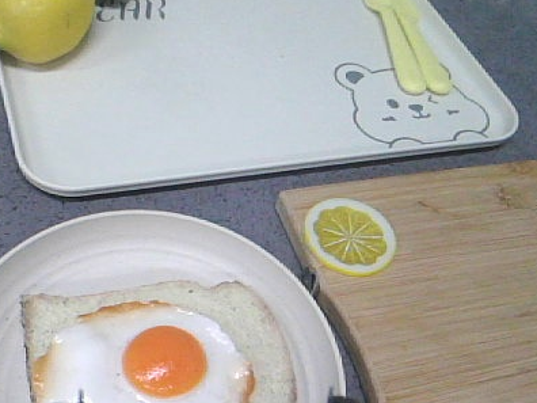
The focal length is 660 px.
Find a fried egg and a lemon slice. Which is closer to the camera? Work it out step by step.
Fried egg: at (159, 375), depth ≈ 32.7 cm
Lemon slice: at (349, 235), depth ≈ 41.0 cm
Compare the depths: 32.7 < 41.0
Closer: fried egg
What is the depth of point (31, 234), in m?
0.398
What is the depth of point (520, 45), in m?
0.596
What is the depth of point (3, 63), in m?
0.474
